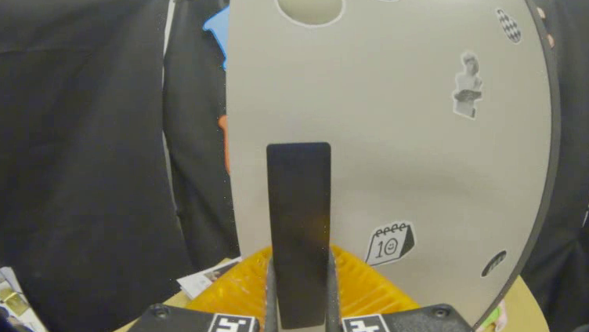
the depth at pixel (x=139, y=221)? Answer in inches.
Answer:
About 33.8 in.
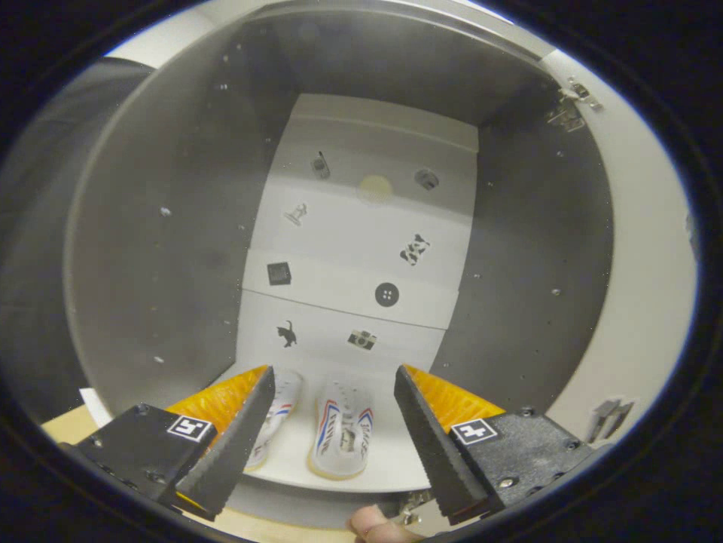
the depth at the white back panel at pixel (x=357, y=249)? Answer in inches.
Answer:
About 14.6 in.
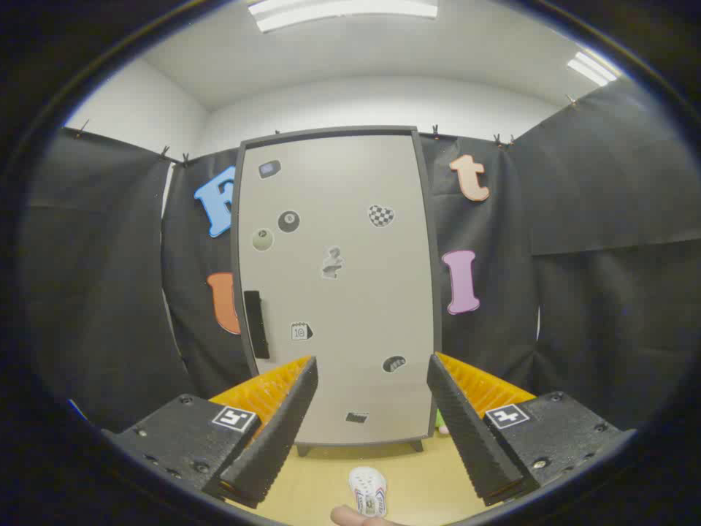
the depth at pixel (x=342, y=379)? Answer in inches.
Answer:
About 16.3 in.
